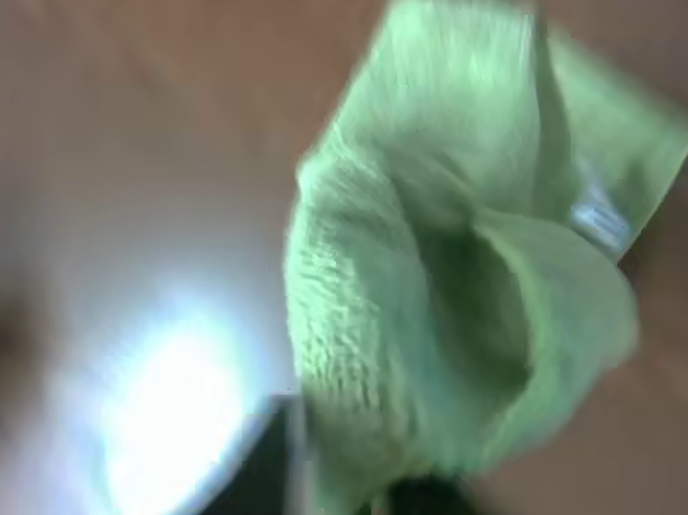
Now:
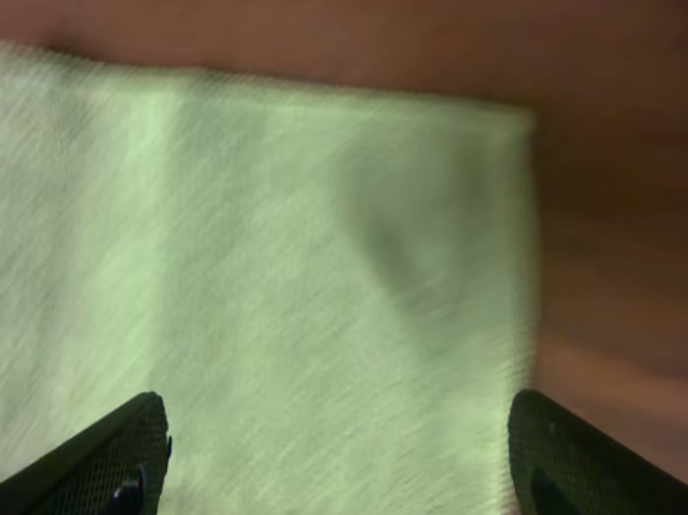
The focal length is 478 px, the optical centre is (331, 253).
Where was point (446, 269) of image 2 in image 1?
[629, 300]
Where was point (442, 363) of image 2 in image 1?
[606, 353]
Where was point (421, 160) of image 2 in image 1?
[639, 233]
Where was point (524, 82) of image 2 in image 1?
out of view
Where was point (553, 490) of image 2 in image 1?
on the gripper
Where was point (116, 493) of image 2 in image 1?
on the gripper
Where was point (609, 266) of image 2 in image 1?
out of view
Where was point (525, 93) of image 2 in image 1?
out of view
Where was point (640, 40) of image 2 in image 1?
out of view
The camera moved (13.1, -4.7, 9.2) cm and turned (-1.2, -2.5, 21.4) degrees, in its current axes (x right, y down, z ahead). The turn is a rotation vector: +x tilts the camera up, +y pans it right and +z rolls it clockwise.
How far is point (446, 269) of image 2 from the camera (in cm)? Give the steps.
Same point in image 1: (629, 300)
Lens distortion: small
Corrected for the turn = (629, 300) rotated by (1.2, 2.5, -21.4) degrees = (653, 172)
Shift in x = 653 - 446 = 207 px
Pixels from centre = 653 - 331 = 322 px
Depth = (focal length * move right - pixels from centre * move ahead) / shift = (478 * 13.1 - 322 * 9.2) / 207 = (6261.8 - 2962.4) / 207 = 3299.4 / 207 = 15.9 cm
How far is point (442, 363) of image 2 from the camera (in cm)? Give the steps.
Same point in image 1: (606, 353)
Lens distortion: small
Corrected for the turn = (606, 353) rotated by (1.2, 2.5, -21.4) degrees = (650, 232)
Shift in x = 650 - 442 = 208 px
Pixels from centre = 650 - 331 = 319 px
Depth = (focal length * move right - pixels from centre * move ahead) / shift = (478 * 13.1 - 319 * 9.2) / 208 = (6261.8 - 2934.8) / 208 = 3327 / 208 = 16.0 cm
